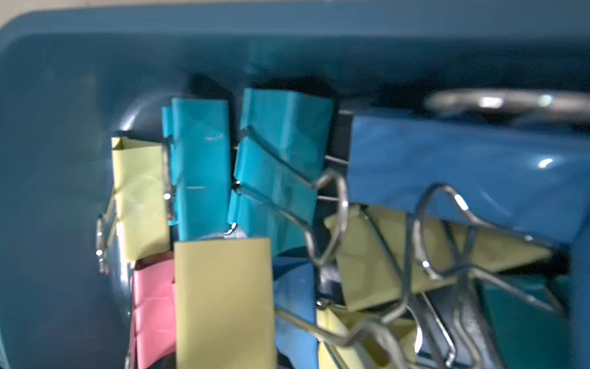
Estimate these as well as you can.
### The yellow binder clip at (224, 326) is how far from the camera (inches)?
It's about 3.1 in away.

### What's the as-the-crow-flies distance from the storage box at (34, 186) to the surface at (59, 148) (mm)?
roughly 19 mm

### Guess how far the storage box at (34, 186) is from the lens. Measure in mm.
The storage box at (34, 186) sits about 119 mm away.

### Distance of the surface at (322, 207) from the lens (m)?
It's about 0.127 m away.

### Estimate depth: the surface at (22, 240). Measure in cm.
That's 11.8 cm.

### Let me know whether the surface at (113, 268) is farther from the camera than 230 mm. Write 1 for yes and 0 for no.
0

